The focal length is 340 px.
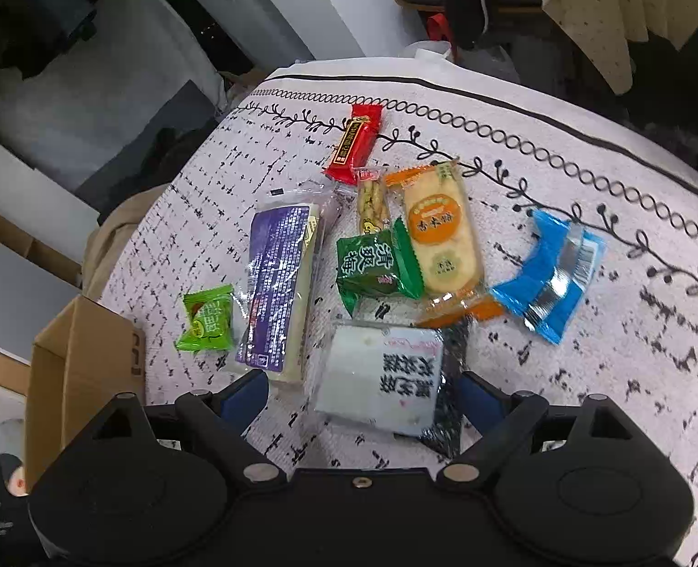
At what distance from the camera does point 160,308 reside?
33.6cm

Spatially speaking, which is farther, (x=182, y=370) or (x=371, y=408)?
(x=182, y=370)

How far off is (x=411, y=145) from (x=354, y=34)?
642 mm

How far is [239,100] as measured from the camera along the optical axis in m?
1.541

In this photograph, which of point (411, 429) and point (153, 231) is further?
point (153, 231)

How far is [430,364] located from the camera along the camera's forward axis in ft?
0.486

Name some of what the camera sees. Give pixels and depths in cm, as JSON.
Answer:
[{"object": "dark green packet", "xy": [375, 265], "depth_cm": 17.6}, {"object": "light green packet", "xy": [208, 318], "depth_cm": 23.5}, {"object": "orange cracker pack", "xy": [441, 238], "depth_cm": 17.2}, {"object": "red bar", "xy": [354, 142], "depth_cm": 24.2}, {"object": "blue packet", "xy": [551, 275], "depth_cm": 14.0}, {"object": "purple packet", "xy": [279, 283], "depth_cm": 19.8}]

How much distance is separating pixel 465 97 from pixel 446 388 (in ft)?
0.670

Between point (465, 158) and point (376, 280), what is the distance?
4.12 inches

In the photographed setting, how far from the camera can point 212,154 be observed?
1.321ft

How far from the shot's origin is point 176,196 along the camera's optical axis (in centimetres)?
41.4

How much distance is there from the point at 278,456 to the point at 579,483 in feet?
0.591

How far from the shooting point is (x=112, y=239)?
726 mm

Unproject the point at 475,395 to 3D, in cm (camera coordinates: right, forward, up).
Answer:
(4.4, 11.0, -3.9)

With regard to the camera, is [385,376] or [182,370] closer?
[385,376]

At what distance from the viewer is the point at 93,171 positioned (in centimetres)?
140.5

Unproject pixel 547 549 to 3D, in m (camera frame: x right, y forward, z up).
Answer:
(0.028, 0.031, -0.038)

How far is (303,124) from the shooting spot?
0.322 meters
